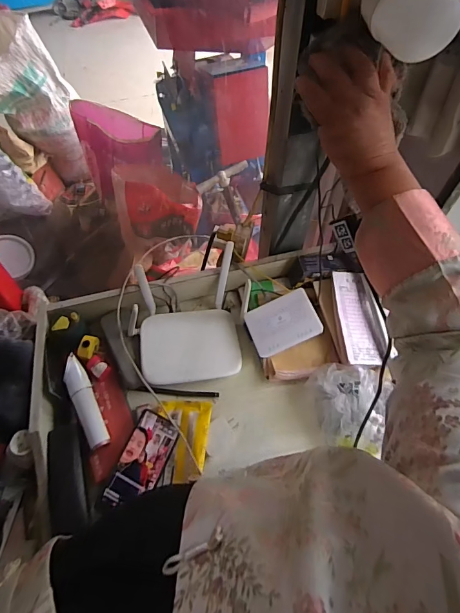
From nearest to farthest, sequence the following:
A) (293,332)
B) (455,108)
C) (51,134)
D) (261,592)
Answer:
(261,592)
(455,108)
(293,332)
(51,134)

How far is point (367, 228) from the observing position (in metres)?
0.406

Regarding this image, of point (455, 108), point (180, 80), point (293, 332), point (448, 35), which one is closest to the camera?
point (448, 35)

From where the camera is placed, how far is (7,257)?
1.392 meters

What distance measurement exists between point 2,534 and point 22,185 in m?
1.222

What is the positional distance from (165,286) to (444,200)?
1.703 ft

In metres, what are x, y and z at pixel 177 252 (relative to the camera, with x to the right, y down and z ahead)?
(-0.191, -0.212, 1.364)

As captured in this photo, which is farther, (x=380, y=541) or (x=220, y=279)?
(x=220, y=279)

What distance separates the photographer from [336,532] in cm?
26.3

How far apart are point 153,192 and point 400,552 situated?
3.838 feet

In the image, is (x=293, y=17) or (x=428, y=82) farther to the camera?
(x=428, y=82)

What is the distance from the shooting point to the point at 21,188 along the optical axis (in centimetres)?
144.5

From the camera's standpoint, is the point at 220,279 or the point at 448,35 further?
the point at 220,279

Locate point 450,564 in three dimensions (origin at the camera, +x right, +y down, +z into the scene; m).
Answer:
(0.101, 0.112, 0.213)

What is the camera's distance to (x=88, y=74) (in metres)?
2.236

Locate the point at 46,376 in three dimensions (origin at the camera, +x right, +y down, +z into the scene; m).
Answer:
(-0.322, 0.109, 0.706)

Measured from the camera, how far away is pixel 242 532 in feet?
0.950

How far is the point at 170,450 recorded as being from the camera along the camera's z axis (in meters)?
0.717

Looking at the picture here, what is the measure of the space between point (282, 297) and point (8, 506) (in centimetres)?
58.2

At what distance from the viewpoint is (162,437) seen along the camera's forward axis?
0.718 m

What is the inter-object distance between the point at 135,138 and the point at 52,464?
1084 mm

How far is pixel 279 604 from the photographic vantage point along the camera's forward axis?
22.9 cm

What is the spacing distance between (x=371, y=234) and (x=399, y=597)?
289 millimetres
